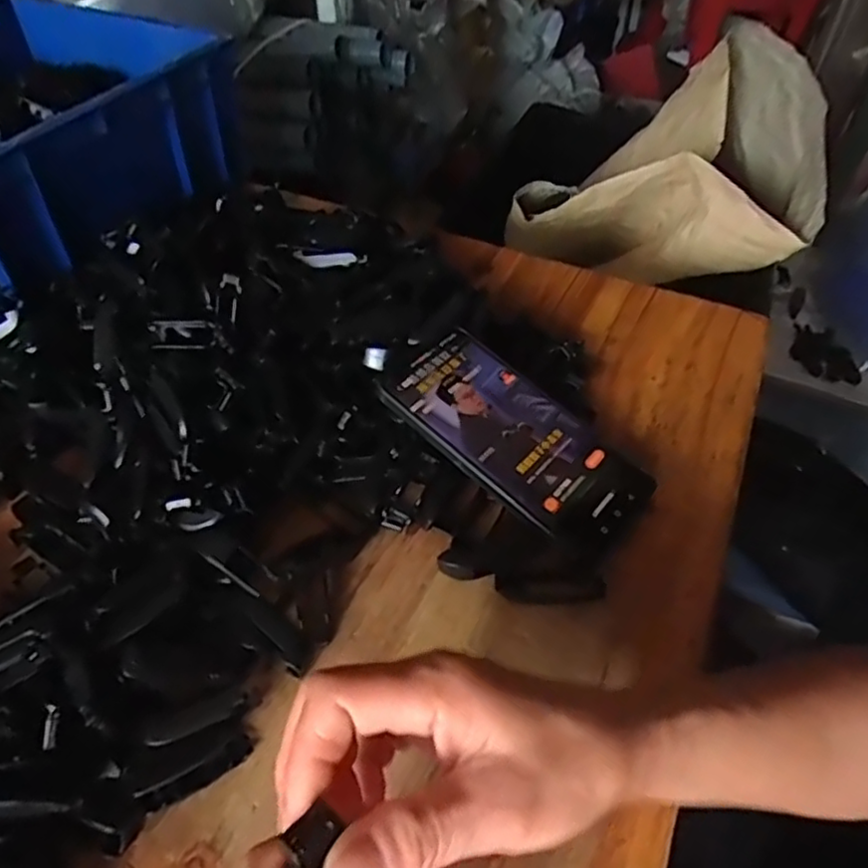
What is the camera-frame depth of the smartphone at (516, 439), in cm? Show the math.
Opposite edges: (403, 352), (628, 527)
Actual size across the view ≈ 17.1 cm
Apparent size = sqrt((628 - 403)^2 + (527 - 352)^2) = 285 px
Focal length ≈ 660 px
Depth = focal length * actual size / apparent size = 660 * 17.1 / 285 = 39.6 cm
